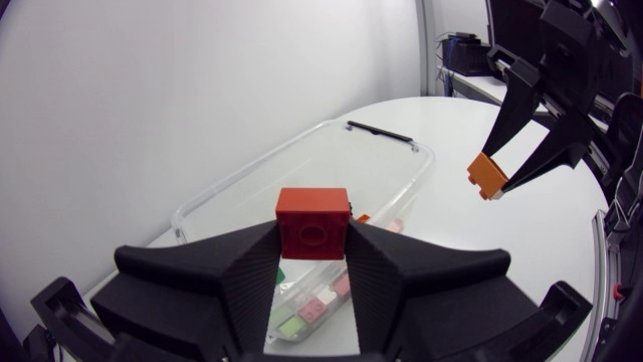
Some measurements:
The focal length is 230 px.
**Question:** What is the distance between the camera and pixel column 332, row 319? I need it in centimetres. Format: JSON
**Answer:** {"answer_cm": 26.3}

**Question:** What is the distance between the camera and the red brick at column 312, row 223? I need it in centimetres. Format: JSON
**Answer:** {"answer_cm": 9.3}

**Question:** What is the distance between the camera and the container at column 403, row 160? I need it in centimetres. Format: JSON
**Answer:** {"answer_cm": 27.8}

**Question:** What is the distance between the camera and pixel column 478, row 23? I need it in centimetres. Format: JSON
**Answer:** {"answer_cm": 127.3}

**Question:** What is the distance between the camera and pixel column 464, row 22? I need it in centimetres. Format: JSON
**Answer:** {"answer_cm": 137.0}

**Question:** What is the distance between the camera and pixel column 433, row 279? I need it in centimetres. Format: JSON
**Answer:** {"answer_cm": 3.5}

